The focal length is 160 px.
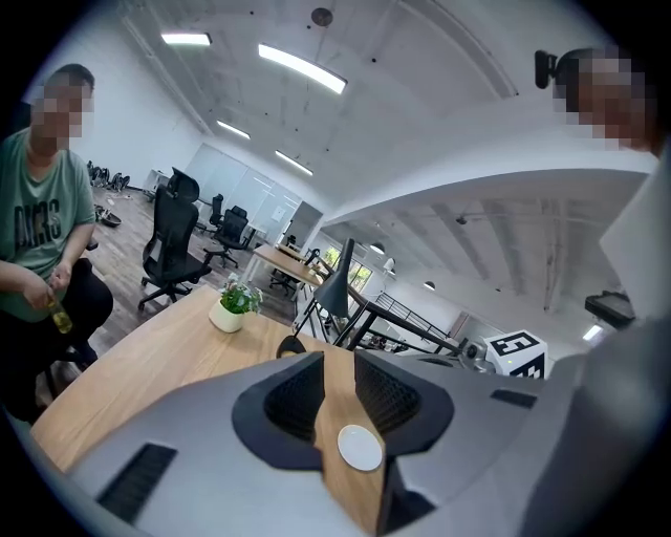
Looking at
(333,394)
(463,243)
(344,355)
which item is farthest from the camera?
(463,243)

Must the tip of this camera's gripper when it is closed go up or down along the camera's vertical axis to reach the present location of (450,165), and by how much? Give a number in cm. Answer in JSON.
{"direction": "up", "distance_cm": 103.5}

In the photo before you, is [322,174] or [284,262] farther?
[322,174]

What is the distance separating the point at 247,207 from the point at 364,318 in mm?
5002

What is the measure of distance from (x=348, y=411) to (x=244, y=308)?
51.0 centimetres

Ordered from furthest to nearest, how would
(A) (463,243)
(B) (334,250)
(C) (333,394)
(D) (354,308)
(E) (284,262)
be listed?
(B) (334,250)
(A) (463,243)
(E) (284,262)
(D) (354,308)
(C) (333,394)

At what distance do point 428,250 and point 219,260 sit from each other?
574.8cm

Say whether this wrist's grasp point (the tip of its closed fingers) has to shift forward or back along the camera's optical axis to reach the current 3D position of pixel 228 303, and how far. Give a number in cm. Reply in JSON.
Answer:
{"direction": "forward", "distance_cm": 36.4}

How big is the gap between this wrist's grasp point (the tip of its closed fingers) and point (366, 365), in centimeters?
2.1

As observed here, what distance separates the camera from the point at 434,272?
18.503 feet

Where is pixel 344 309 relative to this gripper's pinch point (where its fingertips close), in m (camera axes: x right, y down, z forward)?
(0.012, 0.077, 0.402)

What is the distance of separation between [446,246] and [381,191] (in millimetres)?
2994

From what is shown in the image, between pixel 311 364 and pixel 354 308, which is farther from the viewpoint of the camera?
pixel 354 308

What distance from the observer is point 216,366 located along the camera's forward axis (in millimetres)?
332

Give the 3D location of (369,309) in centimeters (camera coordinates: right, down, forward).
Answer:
(27.4, 34.5, 134.3)

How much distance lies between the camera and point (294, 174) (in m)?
4.732

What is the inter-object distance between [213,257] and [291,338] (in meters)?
2.919

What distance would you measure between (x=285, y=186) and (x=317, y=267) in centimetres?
381.8

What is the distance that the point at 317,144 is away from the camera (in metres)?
3.651

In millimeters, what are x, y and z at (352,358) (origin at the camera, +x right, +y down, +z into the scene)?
(82, 495, 822)

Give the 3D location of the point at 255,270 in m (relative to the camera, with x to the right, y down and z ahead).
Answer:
(-1.522, -0.008, 2.704)

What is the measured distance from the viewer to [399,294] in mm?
6617

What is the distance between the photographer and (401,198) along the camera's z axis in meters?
1.642

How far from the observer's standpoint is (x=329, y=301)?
1.618 feet

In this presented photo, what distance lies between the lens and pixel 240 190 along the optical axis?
4.244 meters

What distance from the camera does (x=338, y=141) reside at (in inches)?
123.92

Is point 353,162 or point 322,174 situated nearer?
point 353,162
